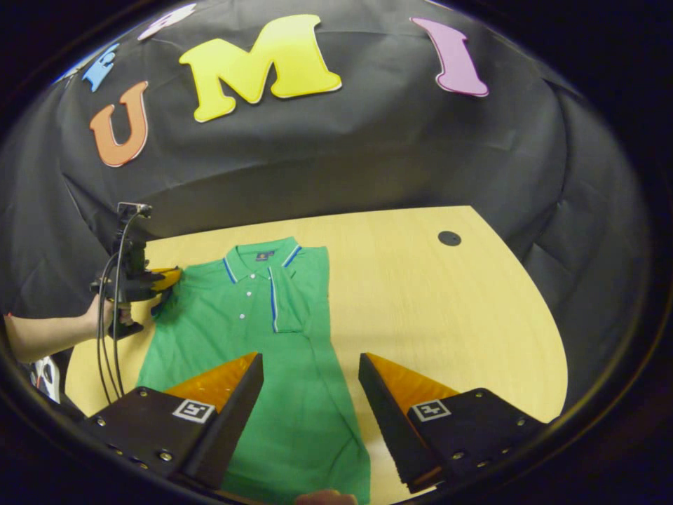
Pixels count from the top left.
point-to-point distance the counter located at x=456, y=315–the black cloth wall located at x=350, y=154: 42.1 centimeters.
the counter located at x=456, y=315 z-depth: 30.7 centimeters.
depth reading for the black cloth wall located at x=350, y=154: 46.1 centimeters.
